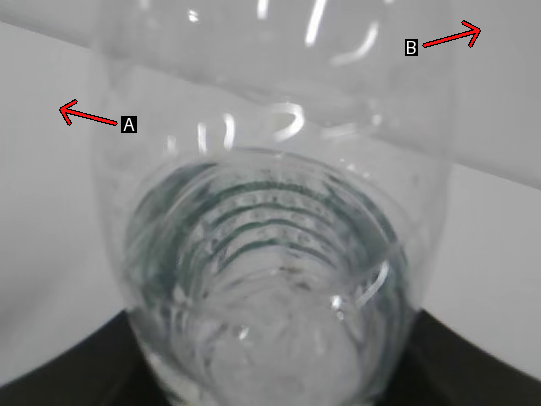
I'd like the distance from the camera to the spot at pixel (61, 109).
0.401 meters
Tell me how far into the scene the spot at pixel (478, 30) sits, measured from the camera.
0.381 meters
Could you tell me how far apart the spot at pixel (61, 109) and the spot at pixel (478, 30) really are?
0.396 meters
